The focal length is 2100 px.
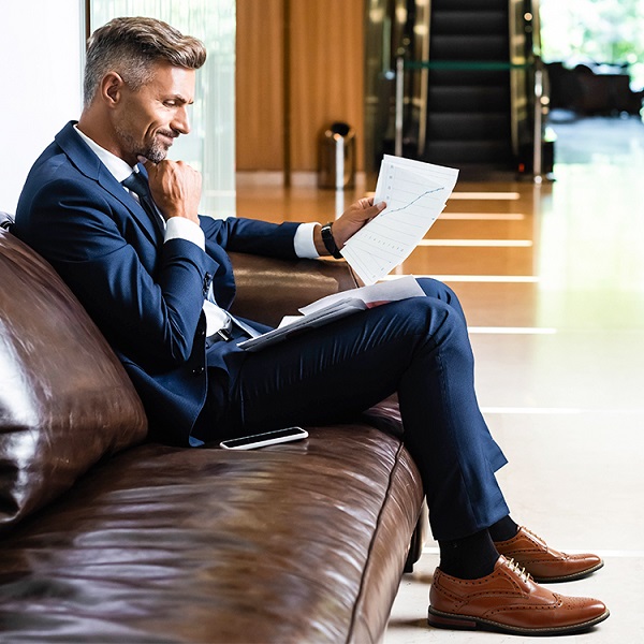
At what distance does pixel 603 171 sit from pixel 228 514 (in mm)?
22785

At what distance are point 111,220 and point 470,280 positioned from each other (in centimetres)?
777

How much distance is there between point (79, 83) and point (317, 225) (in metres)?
1.19

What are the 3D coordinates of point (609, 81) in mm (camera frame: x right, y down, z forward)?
(5268, -4421, 38533)

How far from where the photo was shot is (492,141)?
24.9 m

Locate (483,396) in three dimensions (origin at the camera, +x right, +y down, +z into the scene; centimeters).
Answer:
(60, 28, 776)

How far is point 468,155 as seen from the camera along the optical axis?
80.9ft

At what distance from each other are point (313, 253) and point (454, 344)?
1411 mm

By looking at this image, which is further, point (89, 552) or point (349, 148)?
point (349, 148)

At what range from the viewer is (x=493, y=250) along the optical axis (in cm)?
1386

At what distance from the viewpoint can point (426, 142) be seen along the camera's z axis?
979 inches

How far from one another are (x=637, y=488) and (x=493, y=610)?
176 cm

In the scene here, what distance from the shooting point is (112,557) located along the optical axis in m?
3.04

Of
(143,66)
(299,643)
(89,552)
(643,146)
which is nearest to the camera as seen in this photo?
(299,643)

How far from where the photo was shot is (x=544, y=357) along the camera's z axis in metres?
8.85

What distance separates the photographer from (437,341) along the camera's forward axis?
4.42 m

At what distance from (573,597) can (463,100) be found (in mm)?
21090

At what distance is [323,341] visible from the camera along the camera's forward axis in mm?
4581

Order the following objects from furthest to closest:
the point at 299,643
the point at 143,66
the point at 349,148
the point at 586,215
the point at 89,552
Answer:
the point at 349,148 > the point at 586,215 > the point at 143,66 > the point at 89,552 > the point at 299,643

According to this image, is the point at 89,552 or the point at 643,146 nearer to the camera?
the point at 89,552

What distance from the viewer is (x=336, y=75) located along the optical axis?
72.9 ft

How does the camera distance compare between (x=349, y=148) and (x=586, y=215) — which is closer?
(x=586, y=215)

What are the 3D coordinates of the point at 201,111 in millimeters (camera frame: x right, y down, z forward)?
(-628, -1096, 10918)
